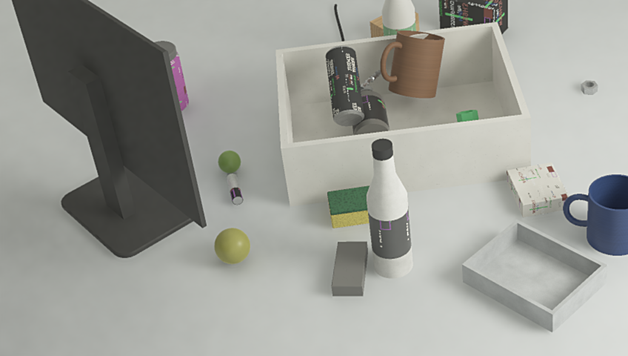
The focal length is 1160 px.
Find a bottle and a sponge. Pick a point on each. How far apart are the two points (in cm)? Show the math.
Bottle: at (388, 215), depth ≈ 168.0 cm
Sponge: at (348, 207), depth ≈ 184.7 cm
Difference across the image ≈ 5.4 cm
Depth difference = 184.7 − 168.0 = 16.7 cm
Total distance = √(difference across the image² + depth difference²) = √(5.4² + 16.7²) = 17.6 cm
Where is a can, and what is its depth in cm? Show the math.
Location: (344, 86)
Edge pixels: (339, 46), (349, 125)
Size in the image = √((349 − 339)² + (125 − 46)²) = 80 px
Actual size ≈ 14.0 cm
Distance = focal length × actual size / size in the image = 1160 × 14.0 / 80 = 203.0 cm
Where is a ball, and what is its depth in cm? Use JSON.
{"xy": [229, 162], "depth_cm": 198.2}
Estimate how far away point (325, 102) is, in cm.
214.1
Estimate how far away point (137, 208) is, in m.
1.95
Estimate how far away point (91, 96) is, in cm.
177.7
